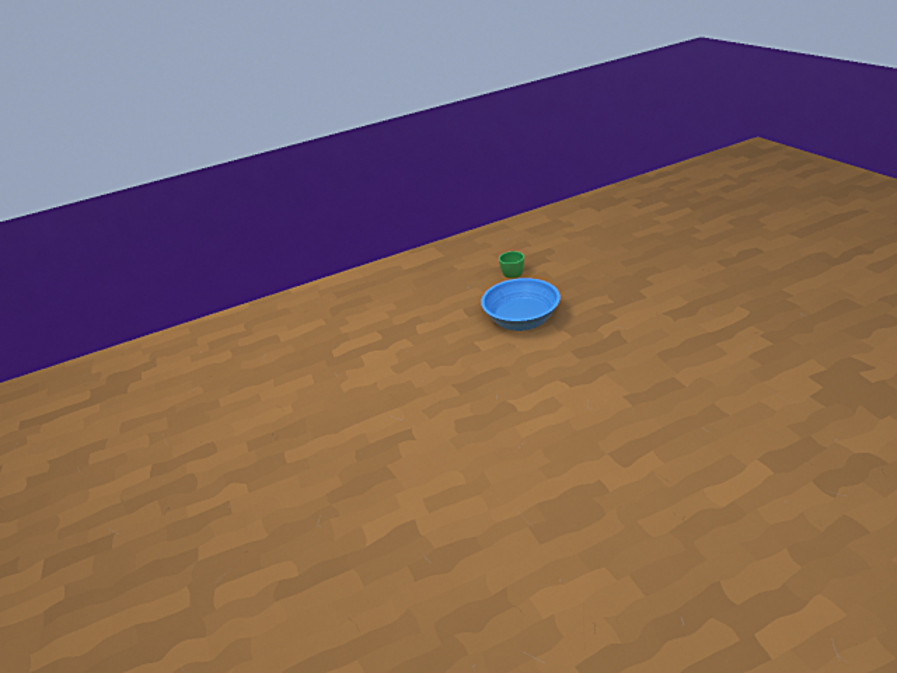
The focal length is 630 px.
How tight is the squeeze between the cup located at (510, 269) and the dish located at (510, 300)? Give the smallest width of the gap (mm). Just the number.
52
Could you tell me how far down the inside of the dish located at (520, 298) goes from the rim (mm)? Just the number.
28
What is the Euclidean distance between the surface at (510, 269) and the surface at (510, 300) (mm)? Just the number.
78
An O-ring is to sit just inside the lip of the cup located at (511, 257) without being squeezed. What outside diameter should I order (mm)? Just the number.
41
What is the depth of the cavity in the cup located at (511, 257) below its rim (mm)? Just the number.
26
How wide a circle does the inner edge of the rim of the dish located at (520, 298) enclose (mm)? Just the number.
117
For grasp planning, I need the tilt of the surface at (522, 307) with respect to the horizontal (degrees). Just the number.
0
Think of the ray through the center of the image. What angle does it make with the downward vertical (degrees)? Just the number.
55
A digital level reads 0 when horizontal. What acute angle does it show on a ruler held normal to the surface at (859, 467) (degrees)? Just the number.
90
